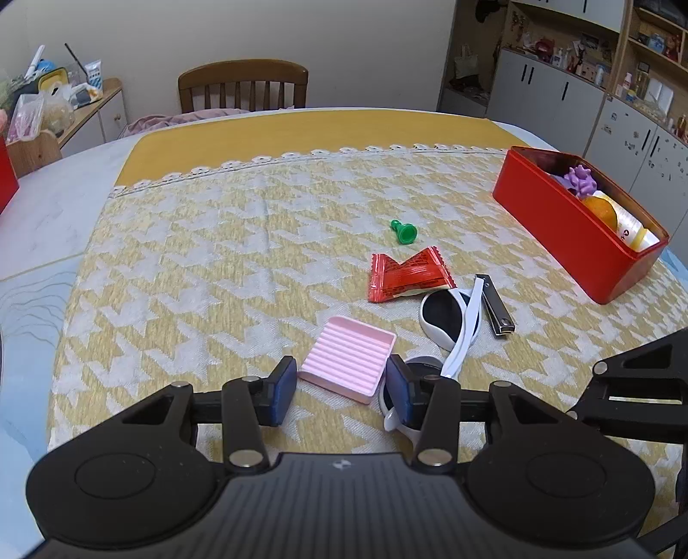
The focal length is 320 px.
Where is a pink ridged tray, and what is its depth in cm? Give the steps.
Location: (348, 359)
Edge pixels: (333, 392), (361, 322)
Size in the image = sqrt((361 - 333)**2 + (392 - 322)**2) = 75 px
Physical size ~ 4.1 cm
Depth = focal length * physical size / size in the image = 320 * 4.1 / 75 = 17.5 cm
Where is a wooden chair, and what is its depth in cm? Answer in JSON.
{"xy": [243, 84], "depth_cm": 90.0}
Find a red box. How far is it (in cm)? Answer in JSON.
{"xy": [559, 232], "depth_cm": 25.5}
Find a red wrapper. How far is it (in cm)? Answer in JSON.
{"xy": [409, 275], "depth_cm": 20.2}
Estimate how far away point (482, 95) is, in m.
2.36
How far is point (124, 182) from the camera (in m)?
0.30
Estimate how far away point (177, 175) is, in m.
0.31
